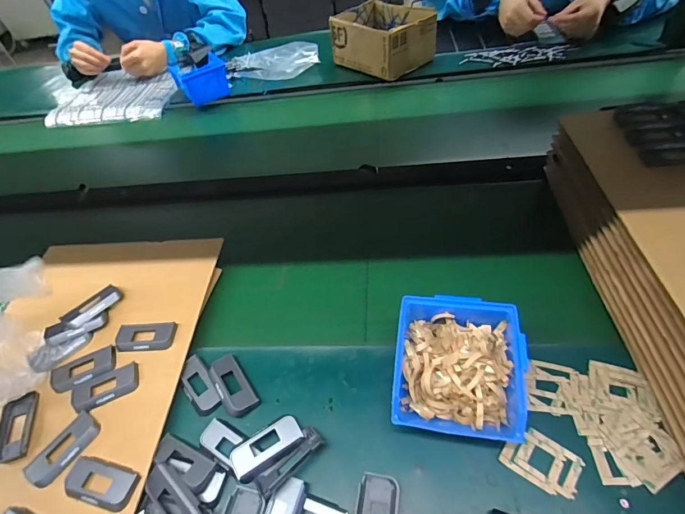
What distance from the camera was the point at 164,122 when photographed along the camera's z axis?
3.071 ft

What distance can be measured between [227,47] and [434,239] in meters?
0.867

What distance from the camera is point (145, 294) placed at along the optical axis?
0.549 meters

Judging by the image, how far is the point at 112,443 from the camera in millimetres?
426

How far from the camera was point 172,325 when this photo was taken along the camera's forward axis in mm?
507

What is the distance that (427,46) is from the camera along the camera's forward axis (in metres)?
0.898

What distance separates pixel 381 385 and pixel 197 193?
55.6cm

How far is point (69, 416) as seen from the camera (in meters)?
0.451

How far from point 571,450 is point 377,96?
73.5 cm

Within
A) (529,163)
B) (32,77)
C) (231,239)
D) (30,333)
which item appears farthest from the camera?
(32,77)

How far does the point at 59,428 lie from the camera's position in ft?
1.455

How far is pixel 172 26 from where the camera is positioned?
1.230m

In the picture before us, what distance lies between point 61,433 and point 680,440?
0.624 m

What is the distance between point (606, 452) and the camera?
377 millimetres

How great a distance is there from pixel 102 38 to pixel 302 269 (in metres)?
1.217

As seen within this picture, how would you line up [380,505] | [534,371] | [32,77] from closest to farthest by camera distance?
[380,505] < [534,371] < [32,77]

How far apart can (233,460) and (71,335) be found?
0.282 meters

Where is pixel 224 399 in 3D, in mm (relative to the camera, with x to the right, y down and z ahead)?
(-133, 161, 448)

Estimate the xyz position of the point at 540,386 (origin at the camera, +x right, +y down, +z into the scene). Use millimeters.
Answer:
(212, 138, 424)

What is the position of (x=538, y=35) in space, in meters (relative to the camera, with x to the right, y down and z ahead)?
(0.477, -0.539, 0.965)

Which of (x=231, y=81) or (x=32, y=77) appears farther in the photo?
(x=32, y=77)

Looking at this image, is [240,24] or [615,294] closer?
[615,294]

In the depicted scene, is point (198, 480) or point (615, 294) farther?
point (615, 294)
